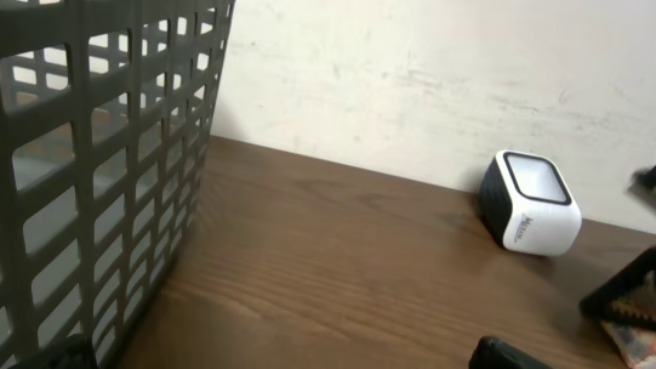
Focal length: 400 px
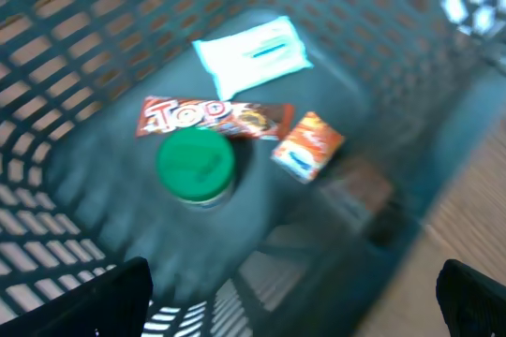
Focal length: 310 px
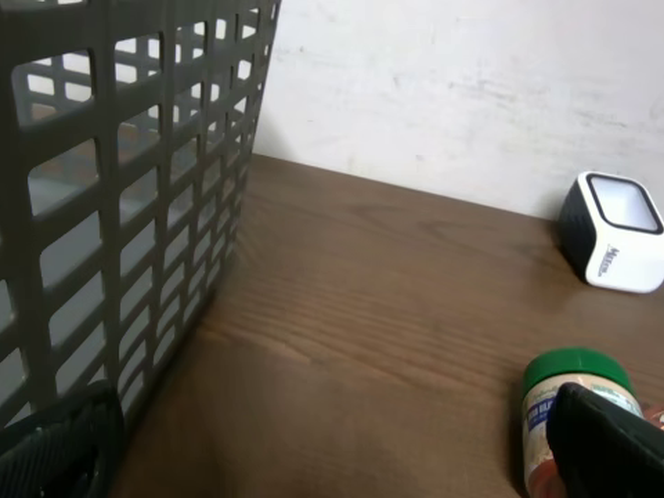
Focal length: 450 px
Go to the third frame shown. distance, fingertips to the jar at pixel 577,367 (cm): 23.6
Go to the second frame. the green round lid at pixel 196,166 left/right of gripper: left
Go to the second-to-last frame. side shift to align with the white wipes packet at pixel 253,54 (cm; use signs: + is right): -5.0
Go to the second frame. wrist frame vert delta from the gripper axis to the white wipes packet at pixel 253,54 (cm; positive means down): -3.3
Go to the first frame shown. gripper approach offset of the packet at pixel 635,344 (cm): 19.3
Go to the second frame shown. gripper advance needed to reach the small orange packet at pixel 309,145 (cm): 25.5
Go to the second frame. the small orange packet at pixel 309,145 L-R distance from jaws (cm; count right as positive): 1.9
